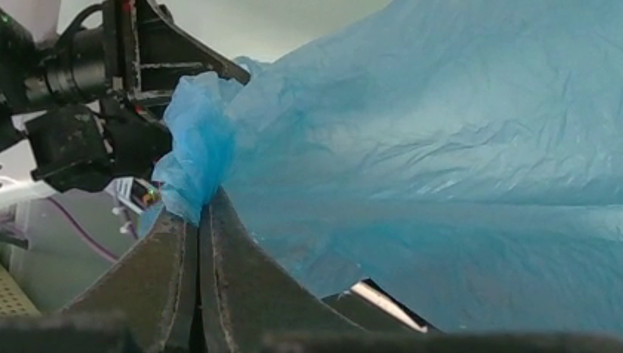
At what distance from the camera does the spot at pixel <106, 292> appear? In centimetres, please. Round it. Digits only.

8

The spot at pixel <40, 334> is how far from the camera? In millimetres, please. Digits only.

31

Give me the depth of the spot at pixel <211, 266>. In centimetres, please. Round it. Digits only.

9

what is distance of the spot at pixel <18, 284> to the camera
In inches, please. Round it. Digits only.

38

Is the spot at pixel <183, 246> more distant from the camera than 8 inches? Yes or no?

no

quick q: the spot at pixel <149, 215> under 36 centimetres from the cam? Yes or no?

no

